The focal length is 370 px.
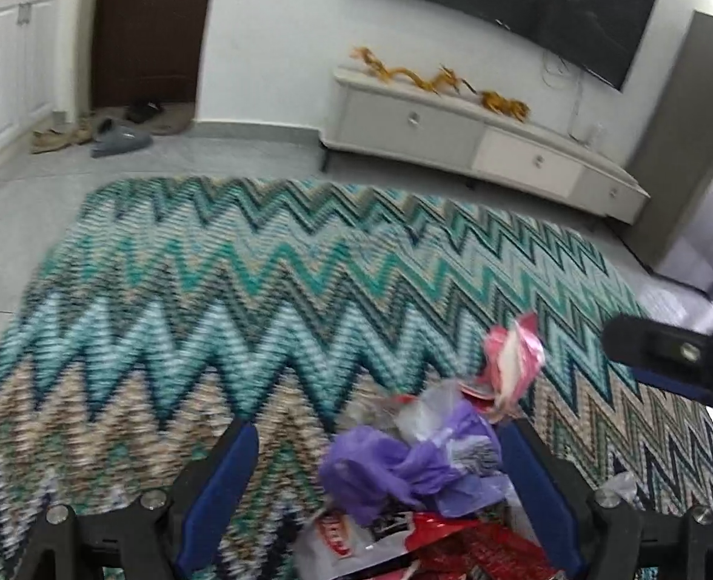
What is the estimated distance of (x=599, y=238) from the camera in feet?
5.923

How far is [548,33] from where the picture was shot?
1286mm

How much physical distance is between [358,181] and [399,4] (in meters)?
0.837

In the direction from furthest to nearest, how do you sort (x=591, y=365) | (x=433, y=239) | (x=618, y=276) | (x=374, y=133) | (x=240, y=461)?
1. (x=374, y=133)
2. (x=618, y=276)
3. (x=433, y=239)
4. (x=591, y=365)
5. (x=240, y=461)

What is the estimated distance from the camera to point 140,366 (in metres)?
0.175

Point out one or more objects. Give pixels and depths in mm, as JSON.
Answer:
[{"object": "pink wrapper", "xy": [511, 359], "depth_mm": 175}, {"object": "white TV cabinet", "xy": [478, 138], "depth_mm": 1451}, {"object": "purple bag", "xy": [417, 468], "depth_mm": 124}, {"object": "zigzag rug", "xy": [241, 301], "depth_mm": 226}]

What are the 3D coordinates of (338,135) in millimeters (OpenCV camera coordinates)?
(-79, -613, 1392)

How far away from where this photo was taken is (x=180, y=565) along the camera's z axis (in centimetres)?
5.4

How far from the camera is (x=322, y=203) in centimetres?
33.0

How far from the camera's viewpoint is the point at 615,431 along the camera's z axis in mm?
203

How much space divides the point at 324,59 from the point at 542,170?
3.709 ft

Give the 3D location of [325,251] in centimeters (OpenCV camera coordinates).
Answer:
(-2.4, -2.9, 27.9)

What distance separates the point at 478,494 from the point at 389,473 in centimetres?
3.7

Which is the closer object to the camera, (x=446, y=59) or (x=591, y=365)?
(x=591, y=365)

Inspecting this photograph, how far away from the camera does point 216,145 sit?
1552 millimetres

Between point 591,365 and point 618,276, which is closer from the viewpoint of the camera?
point 591,365

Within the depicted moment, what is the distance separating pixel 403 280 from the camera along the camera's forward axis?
27.4 centimetres

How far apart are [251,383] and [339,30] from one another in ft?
5.364
